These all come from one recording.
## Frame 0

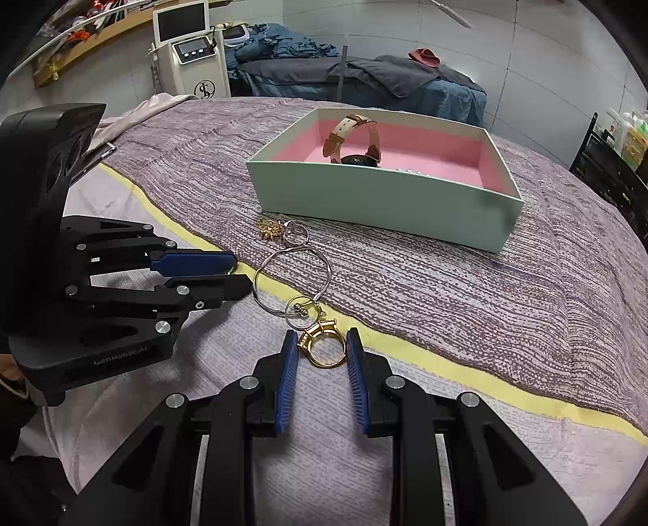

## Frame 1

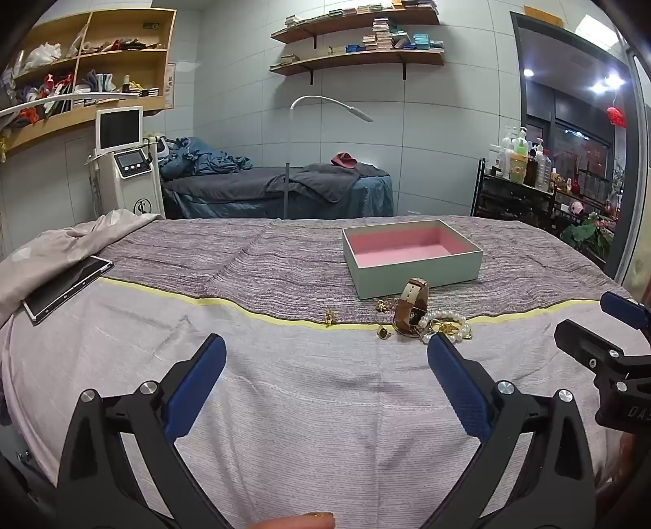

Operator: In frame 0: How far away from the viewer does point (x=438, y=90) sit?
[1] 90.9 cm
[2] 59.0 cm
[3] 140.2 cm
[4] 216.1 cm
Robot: 2
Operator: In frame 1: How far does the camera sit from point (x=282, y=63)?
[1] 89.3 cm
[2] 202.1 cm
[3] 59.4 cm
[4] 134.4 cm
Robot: 4
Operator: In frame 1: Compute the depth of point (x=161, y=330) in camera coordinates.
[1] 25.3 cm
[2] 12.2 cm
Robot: 1
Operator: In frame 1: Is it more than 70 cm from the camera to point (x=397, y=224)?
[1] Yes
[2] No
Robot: 2
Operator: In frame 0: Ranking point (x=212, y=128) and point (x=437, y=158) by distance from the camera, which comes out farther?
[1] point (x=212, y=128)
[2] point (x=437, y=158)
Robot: 1
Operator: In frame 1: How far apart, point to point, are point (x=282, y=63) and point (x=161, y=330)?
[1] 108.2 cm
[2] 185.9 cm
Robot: 2
